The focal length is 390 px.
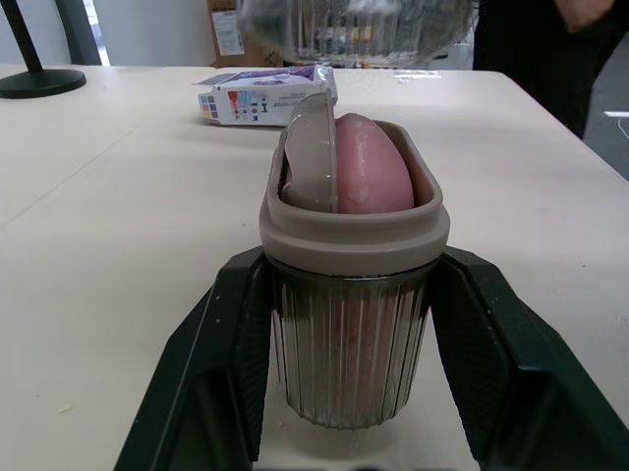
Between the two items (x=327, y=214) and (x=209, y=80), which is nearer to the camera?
(x=327, y=214)

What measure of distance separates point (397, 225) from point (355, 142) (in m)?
0.03

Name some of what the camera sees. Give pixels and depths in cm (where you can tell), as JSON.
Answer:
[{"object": "clear insert", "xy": [310, 164]}, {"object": "pink soap bar", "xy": [370, 166], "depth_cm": 8.3}]

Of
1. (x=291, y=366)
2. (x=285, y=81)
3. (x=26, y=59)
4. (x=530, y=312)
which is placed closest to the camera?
(x=530, y=312)

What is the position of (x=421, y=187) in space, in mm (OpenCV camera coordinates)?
(25, -11, 88)

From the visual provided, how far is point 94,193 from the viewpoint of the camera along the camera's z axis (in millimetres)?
268

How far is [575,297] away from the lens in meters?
0.18

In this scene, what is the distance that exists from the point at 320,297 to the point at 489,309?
3.2 centimetres

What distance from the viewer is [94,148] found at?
33.3 cm

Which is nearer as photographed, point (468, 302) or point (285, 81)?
point (468, 302)

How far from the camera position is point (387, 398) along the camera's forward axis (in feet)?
0.33

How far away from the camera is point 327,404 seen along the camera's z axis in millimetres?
98

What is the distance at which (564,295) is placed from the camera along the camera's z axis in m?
0.18

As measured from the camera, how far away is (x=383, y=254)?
0.07 meters

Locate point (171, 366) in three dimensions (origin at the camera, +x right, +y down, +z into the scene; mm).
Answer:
(-23, 21, 62)

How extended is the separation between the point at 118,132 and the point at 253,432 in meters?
0.37

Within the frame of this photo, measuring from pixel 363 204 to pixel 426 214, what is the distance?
0.042 feet

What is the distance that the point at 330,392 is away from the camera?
96 mm
